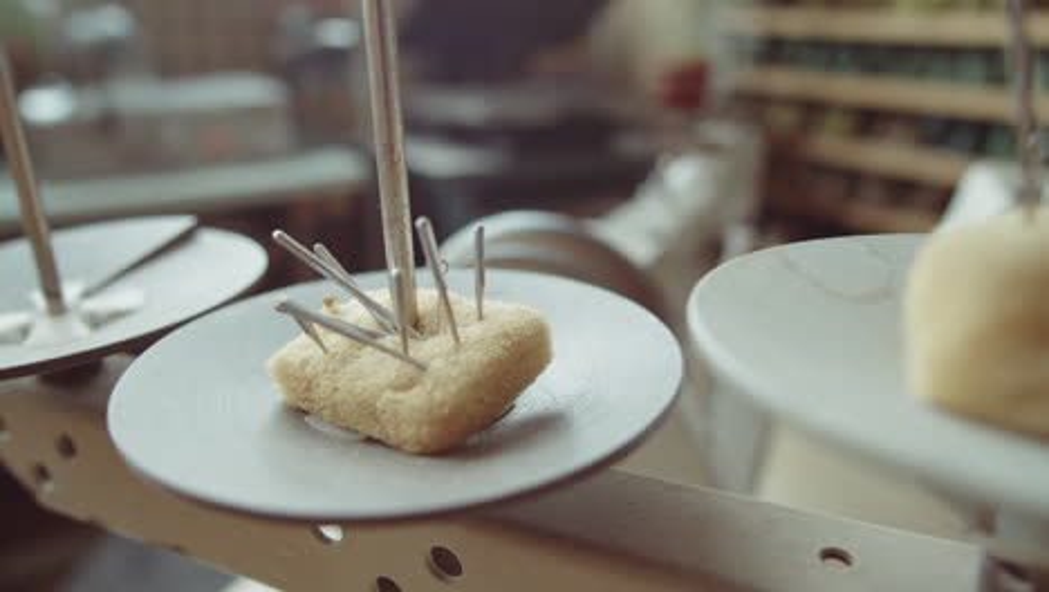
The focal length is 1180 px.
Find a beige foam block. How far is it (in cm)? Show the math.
Pixel: (409, 389)
Endpoints: (279, 389), (550, 357)
Size in the image = sqrt((550 - 279)^2 + (389 - 357)^2) = 273 px
True size ≈ 3.6 cm
Depth = focal length * true size / size in the image = 1180 * 3.6 / 273 = 15.6 cm
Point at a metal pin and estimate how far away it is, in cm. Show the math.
Pixel: (344, 330)
Endpoints: (281, 303), (424, 366)
Size in the image = sqrt((424 - 281)^2 + (366 - 303)^2) = 156 px
True size ≈ 2.0 cm
Depth = focal length * true size / size in the image = 1180 * 2.0 / 156 = 15.1 cm
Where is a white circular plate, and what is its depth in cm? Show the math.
Pixel: (344, 476)
Endpoints: (115, 436), (680, 382)
Size in the image = sqrt((680 - 115)^2 + (436 - 382)^2) = 568 px
True size ≈ 7.2 cm
Depth = focal length * true size / size in the image = 1180 * 7.2 / 568 = 15.0 cm
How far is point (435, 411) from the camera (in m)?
0.146
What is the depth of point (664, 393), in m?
0.148
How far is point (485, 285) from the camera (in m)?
0.186
